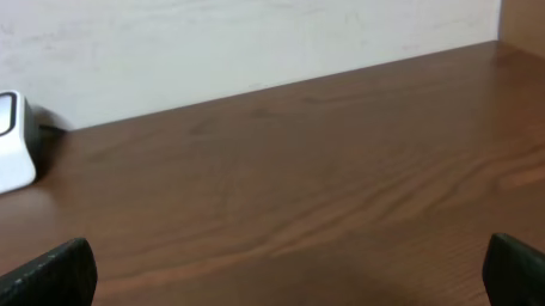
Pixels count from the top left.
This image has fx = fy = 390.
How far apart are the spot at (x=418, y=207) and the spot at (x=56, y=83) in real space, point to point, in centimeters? 51.0
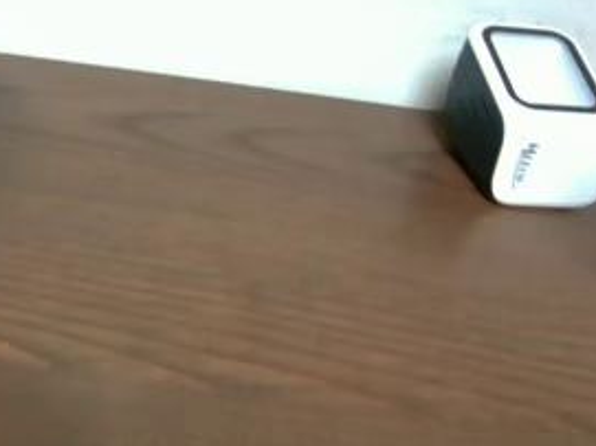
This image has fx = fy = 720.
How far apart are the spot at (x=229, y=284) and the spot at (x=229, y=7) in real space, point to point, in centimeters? 28.3
